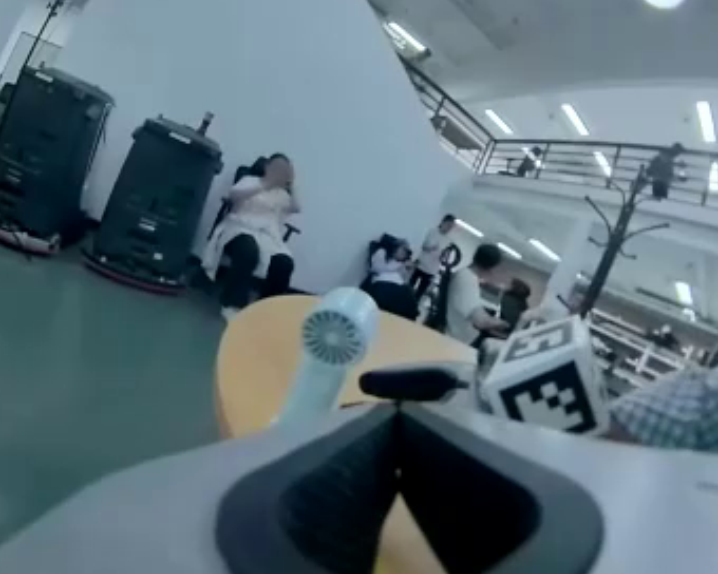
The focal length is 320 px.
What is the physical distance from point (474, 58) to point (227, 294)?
5.542m

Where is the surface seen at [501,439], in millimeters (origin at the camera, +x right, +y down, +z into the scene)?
(38, 42, 78)

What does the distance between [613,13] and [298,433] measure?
5.055m

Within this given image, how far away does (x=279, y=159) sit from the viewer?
212.4cm

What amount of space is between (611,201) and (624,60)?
83.40 inches

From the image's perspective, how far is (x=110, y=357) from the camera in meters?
1.131

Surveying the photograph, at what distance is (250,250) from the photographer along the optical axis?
6.319ft

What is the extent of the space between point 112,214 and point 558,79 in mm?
5386

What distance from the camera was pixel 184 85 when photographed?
5.799 ft

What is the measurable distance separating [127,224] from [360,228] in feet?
5.971

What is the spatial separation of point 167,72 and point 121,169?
79.6 centimetres

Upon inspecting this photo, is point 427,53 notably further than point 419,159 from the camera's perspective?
Yes

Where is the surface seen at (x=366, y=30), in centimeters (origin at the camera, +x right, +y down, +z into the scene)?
(3.6, -219.1, 220.8)

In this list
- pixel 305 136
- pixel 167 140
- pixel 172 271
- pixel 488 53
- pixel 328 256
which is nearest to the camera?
pixel 167 140

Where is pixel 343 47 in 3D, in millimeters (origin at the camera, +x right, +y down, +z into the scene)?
(-156, -1958, 2176)

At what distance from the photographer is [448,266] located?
6.544 feet

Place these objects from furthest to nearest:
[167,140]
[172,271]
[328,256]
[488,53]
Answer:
[488,53] > [328,256] > [172,271] > [167,140]

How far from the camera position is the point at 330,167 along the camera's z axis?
2500mm

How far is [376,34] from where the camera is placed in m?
2.267

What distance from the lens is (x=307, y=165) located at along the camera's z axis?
240.2 cm

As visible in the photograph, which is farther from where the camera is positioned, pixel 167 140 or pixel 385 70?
pixel 385 70

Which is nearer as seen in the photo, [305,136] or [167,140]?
[167,140]

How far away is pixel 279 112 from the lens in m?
2.154
